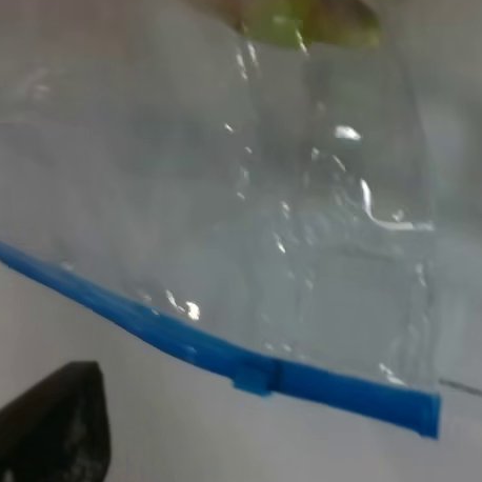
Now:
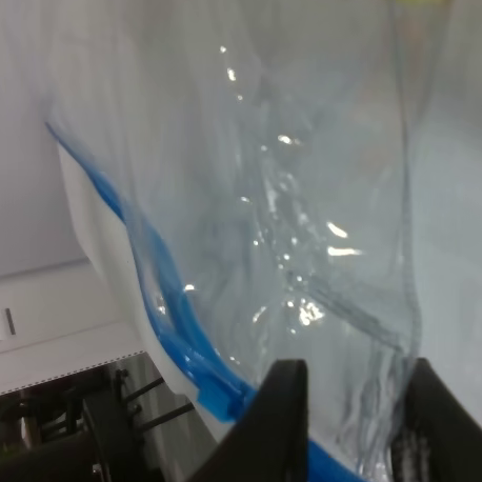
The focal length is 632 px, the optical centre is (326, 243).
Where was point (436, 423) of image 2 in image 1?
on the gripper
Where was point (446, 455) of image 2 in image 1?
on the gripper
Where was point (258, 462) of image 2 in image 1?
on the gripper
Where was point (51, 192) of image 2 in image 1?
out of view
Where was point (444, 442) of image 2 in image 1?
on the gripper
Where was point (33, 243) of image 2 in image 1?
out of view
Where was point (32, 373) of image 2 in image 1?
out of view
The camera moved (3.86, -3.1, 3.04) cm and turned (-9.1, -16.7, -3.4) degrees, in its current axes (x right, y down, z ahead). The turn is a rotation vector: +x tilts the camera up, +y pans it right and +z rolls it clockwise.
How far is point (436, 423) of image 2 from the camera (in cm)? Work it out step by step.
Match in image 1: it moves with the camera, so can't triangulate
Depth ≈ 9.9 cm
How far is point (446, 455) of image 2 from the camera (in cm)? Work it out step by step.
Match in image 1: it moves with the camera, so can't triangulate
Depth ≈ 9.4 cm
